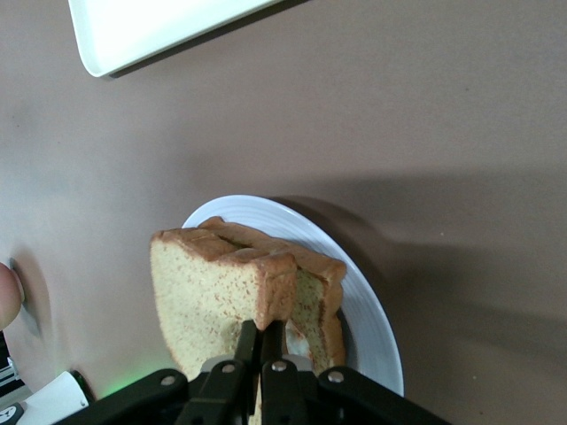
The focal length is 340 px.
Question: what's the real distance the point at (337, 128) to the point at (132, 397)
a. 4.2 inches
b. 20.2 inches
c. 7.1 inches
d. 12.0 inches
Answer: c. 7.1 inches

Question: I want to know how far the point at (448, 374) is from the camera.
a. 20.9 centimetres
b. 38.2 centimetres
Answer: a. 20.9 centimetres

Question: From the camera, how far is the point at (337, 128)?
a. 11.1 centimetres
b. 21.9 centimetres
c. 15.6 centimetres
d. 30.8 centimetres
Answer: b. 21.9 centimetres

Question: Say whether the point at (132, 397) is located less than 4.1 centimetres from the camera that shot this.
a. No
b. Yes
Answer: a. No

